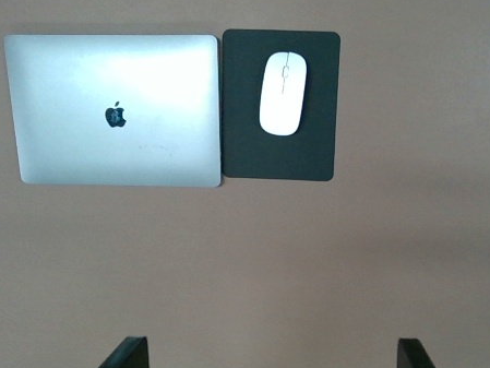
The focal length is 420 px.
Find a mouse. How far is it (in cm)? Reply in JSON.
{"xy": [287, 69], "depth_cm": 57.9}
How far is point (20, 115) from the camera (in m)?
0.609
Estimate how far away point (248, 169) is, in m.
0.624
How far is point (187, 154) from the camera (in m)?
0.612
